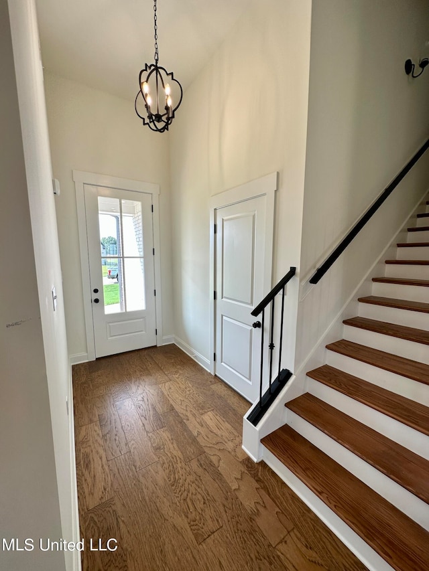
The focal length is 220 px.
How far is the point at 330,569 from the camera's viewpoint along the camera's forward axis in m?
1.04

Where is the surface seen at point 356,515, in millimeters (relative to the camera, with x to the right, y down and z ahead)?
(705, 1144, 1105)

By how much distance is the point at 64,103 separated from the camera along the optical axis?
2.60m

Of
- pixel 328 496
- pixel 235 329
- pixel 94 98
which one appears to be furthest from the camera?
pixel 94 98

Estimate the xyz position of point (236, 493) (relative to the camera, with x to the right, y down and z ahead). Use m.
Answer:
(0.14, 1.28, 1.37)

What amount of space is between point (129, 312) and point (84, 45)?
2.92 meters

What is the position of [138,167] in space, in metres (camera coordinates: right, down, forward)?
(-1.06, -1.65, 3.08)

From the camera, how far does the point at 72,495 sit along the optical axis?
121 centimetres

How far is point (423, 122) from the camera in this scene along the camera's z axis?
2293 mm

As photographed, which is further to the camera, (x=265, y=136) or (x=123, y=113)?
(x=123, y=113)

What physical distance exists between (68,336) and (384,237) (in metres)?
3.76

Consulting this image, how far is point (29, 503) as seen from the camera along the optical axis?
58cm

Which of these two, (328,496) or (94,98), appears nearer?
(328,496)

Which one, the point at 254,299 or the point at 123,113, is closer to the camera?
the point at 254,299

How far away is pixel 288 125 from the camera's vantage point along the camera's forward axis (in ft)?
5.21

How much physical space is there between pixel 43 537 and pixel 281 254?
1766mm

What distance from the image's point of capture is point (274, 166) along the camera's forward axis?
5.68ft

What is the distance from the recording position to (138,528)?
1.20 metres

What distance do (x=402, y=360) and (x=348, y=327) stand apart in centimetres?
44

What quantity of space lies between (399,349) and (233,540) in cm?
155

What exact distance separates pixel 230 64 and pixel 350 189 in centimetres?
160

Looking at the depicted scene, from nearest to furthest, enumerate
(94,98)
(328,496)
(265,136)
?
(328,496) < (265,136) < (94,98)

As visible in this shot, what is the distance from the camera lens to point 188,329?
3.22 m
